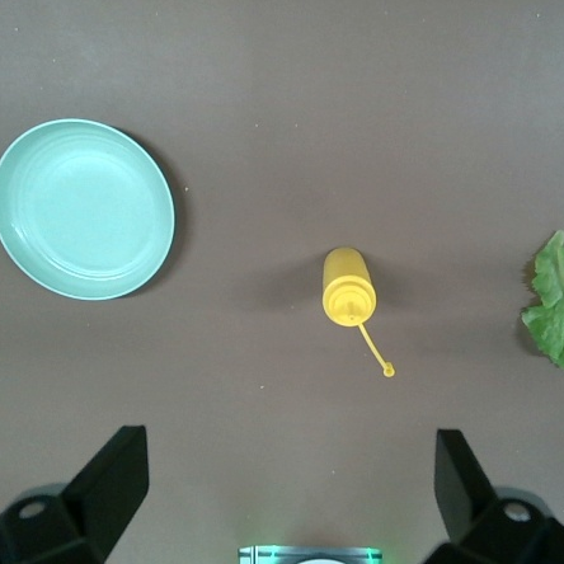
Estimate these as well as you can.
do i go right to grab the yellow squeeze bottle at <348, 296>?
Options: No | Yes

Yes

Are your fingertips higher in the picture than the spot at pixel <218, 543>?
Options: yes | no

yes

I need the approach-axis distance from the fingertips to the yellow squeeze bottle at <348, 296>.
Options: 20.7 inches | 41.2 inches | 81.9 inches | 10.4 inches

10.4 inches

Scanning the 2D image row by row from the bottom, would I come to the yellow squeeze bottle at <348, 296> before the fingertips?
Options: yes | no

no

